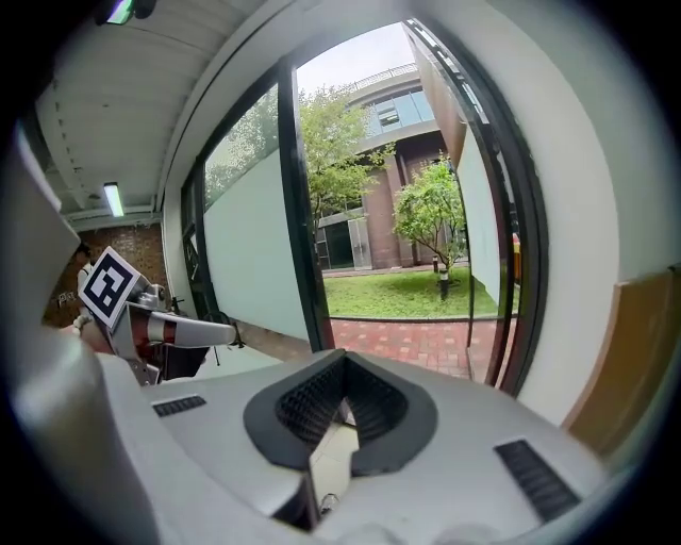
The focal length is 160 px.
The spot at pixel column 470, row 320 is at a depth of 109 centimetres.
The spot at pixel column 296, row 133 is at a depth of 63 centimetres.
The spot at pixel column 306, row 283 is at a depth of 71 centimetres.
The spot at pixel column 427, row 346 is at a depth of 148 centimetres.
